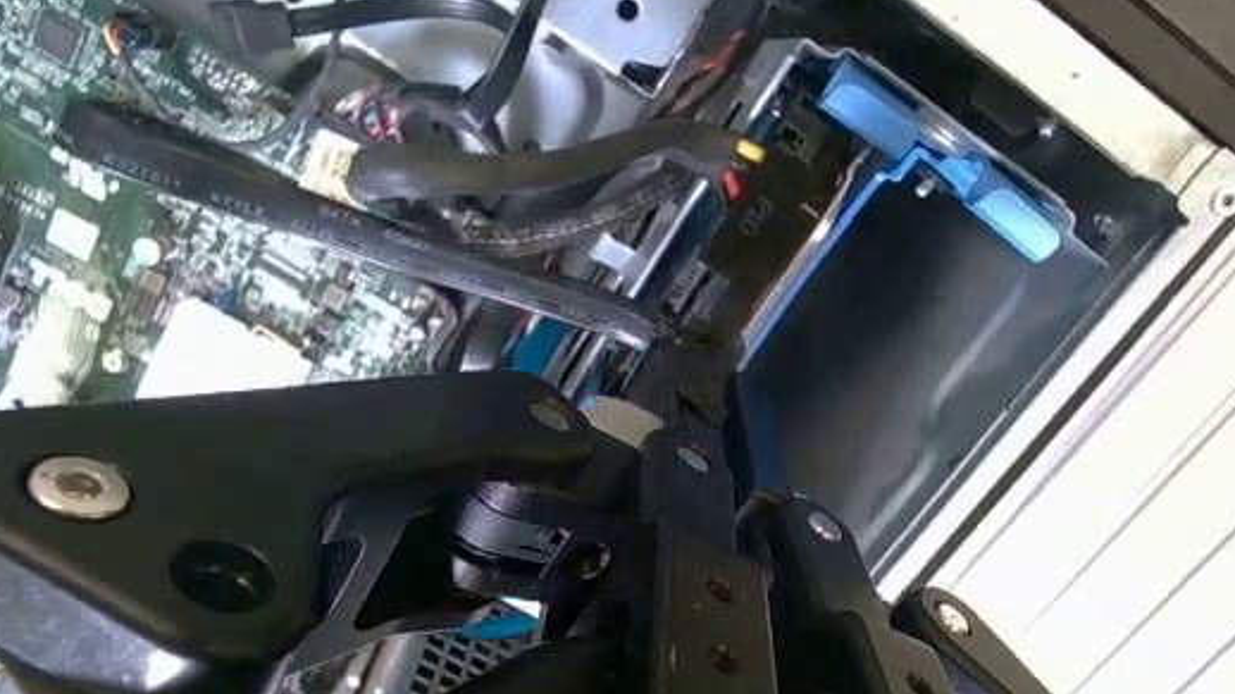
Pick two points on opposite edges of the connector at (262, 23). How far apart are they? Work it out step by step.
True size ≈ 1.9 cm
Edges: (217, 33), (289, 18)
Size in pixels = sqrt((289 - 217)^2 + (33 - 18)^2) = 74 px
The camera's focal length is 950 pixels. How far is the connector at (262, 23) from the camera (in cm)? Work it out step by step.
Distance from the camera = focal length * true size / size in pixels = 950 * 1.9 / 74 = 24.4 cm
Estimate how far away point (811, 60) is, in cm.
15.7
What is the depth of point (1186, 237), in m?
0.152
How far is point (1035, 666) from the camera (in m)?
0.390
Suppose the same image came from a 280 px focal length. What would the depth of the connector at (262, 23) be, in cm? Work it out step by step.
Distance from the camera = focal length * true size / size in pixels = 280 * 1.9 / 74 = 7.2 cm
